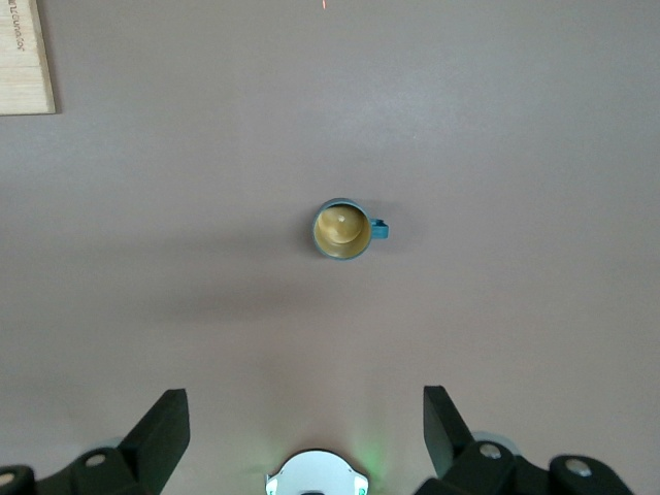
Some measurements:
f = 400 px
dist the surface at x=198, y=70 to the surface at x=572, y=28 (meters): 0.55
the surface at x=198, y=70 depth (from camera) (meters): 0.59
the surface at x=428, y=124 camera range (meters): 0.60
